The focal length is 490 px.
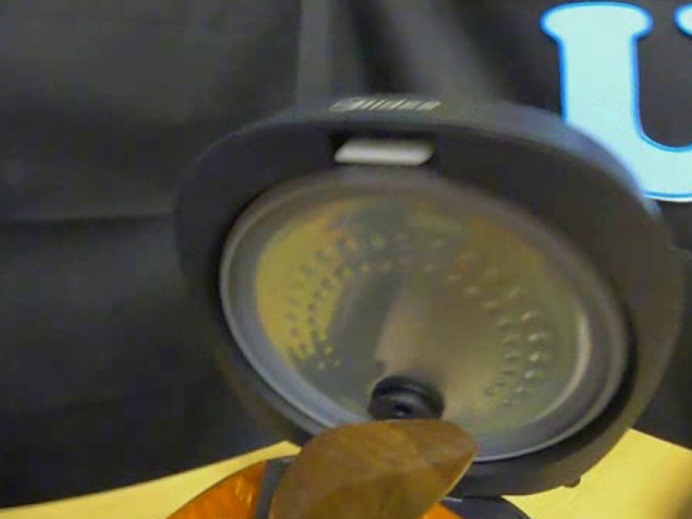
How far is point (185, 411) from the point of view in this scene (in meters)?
1.14

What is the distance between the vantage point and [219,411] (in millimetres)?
1223

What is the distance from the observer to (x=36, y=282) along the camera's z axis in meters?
0.81

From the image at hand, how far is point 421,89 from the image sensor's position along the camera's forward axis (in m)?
0.80

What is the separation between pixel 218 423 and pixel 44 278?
2.211 feet

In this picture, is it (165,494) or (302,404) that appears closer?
(302,404)

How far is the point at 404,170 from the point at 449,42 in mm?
698

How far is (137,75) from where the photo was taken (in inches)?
34.14

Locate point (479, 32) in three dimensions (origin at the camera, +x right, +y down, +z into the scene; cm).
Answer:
(22.9, -42.5, 69.7)

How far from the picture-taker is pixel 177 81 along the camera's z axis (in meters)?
0.94

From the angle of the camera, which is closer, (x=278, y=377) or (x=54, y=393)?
(x=278, y=377)

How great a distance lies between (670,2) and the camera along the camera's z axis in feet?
1.57

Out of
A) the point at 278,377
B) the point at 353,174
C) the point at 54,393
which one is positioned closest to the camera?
the point at 353,174

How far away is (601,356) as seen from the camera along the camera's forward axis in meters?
0.19

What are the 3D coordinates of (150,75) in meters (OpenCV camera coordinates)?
(-0.407, -0.442, 0.890)

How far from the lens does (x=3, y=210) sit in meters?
0.73

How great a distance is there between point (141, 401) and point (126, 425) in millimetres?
82

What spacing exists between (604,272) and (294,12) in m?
0.99

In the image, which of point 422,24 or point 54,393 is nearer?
point 422,24

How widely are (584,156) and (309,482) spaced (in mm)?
133

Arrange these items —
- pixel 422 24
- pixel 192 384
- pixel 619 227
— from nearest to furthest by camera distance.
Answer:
pixel 619 227 < pixel 422 24 < pixel 192 384

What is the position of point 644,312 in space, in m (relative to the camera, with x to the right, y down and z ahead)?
(0.113, 0.023, 0.155)

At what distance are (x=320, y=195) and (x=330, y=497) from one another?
5.89 inches
